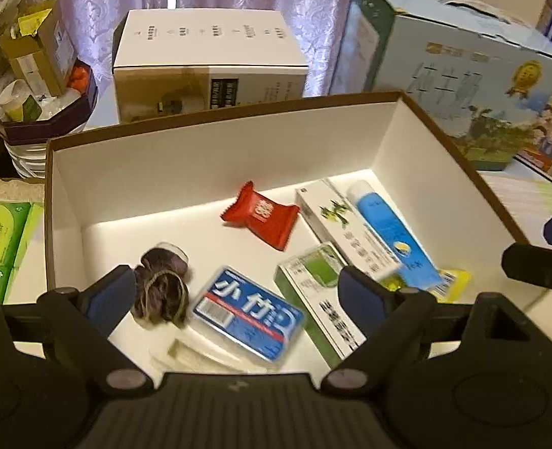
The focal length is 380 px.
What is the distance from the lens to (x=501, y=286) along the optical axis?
297 millimetres

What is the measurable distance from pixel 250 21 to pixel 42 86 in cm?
63.9

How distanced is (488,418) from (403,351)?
2.8 cm

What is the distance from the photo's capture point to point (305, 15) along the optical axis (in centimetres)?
120.7

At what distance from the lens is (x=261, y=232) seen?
36.3 cm

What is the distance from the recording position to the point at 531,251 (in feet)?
0.556

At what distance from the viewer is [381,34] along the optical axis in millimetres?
321

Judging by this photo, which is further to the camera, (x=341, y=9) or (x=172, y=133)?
(x=341, y=9)

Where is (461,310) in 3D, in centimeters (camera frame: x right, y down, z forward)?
(5.1, 2.5, 9.4)

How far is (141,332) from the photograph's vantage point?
0.296 m

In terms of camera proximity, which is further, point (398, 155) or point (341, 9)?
point (341, 9)

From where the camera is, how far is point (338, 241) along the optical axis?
34.2cm

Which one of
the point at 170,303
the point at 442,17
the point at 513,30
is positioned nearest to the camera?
the point at 170,303

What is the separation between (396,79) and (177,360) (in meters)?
0.330

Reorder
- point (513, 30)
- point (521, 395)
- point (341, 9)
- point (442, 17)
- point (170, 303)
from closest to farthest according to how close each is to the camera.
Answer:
point (521, 395) < point (170, 303) < point (442, 17) < point (513, 30) < point (341, 9)

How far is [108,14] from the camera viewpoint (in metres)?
1.153

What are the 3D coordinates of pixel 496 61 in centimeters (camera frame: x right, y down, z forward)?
(24.9, -16.9, 33.6)

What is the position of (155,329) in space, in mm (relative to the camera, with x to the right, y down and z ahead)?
(-98, 89, 295)

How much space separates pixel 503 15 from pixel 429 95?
0.598 ft

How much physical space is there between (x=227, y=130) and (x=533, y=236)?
0.430 m

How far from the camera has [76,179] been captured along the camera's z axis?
0.289 m

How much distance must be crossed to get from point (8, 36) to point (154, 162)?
2.303 ft

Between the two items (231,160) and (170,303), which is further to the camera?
(231,160)
